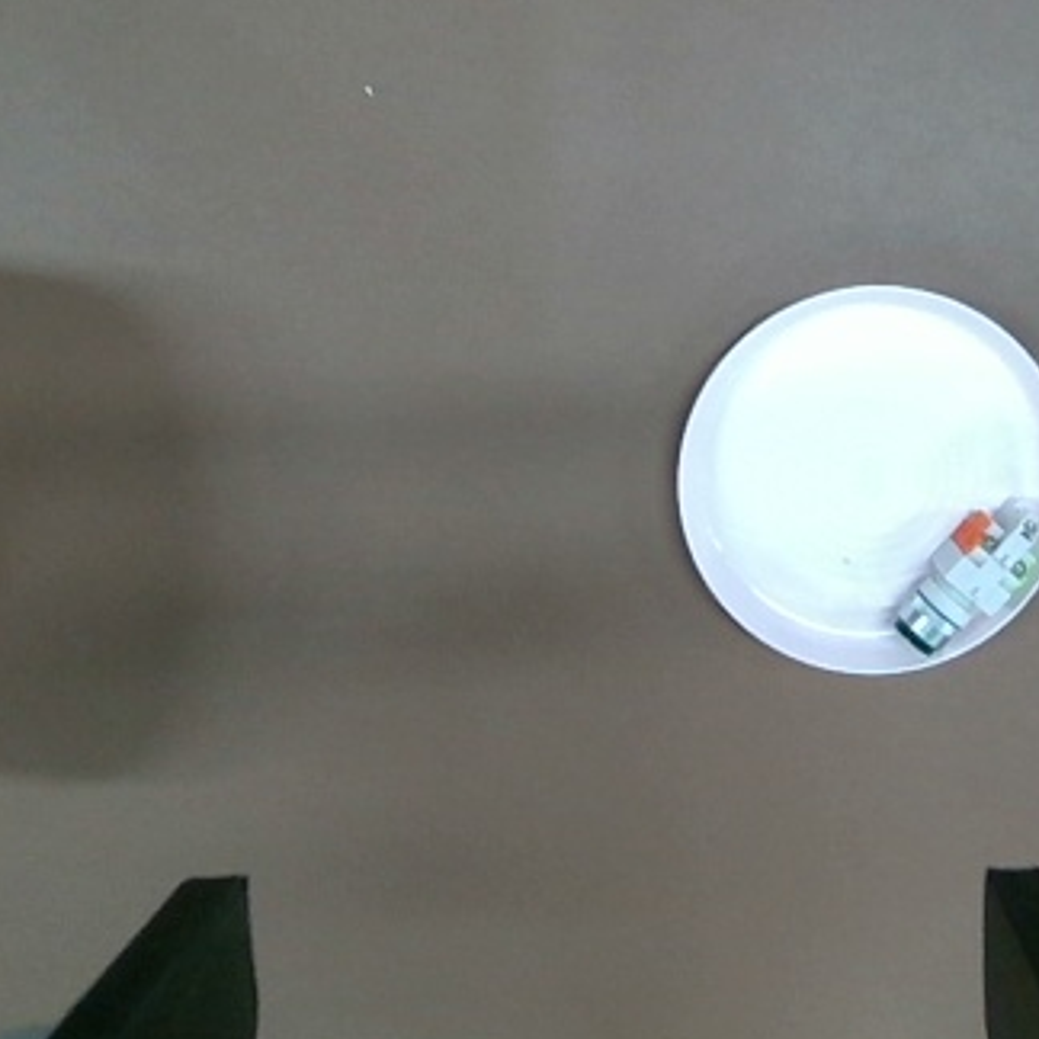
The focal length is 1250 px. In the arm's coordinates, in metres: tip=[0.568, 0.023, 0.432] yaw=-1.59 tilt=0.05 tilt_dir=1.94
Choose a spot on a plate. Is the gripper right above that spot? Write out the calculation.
Plate: at (838, 444)
Spot straight below the gripper: (708, 449)
Error right in the image: about 0.062 m
Error up in the image: about 0.001 m
Image right, in the arm's axes = (cos(yaw), sin(yaw)) = (cos(-1.59), sin(-1.59)) = (-0.019, -1.000)
Image up, in the arm's axes = (-sin(yaw), cos(yaw)) = (1.000, -0.019)
Move = error right * image right + error up * image up = 0.062 * (-0.019, -1.000) + 0.001 * (1.000, -0.019) = (0.000, -0.062) m
New position = tip + move = (0.568, 0.023) + (0.000, -0.062) = (0.568, -0.039) m
Length of the move = sqrt(0.000^2 + (-0.062)^2) = 0.062 m
Lined up (within 0.02 m)? 0.062 >= 0.02, so no
